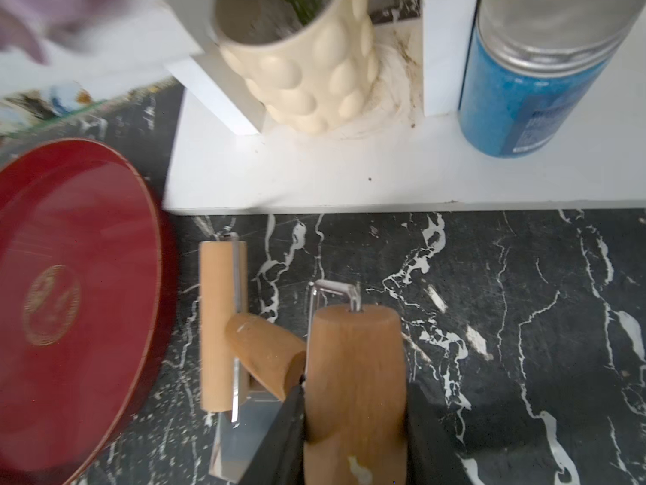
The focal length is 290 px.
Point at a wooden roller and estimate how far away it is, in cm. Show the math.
Pixel: (355, 376)
Endpoints: (304, 396), (406, 396)
Apparent size = 406 − 304 = 102 px
Physical size ≈ 2.8 cm
Depth = focal length × physical size ÷ apparent size = 290 × 2.8 ÷ 102 = 8.0 cm
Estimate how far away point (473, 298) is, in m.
0.20
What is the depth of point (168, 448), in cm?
22.6
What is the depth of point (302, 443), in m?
0.08
